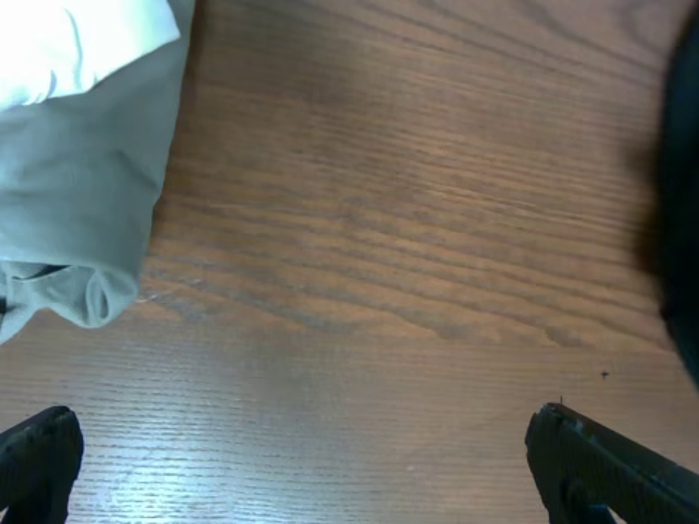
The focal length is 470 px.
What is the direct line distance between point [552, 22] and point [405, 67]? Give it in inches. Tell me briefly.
About 4.8 inches.
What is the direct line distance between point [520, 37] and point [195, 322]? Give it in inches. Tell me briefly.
About 11.5 inches.
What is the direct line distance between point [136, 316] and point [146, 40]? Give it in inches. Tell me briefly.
About 5.9 inches.
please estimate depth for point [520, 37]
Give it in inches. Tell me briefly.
13.4 inches, roughly.
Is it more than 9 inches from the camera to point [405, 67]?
Yes.
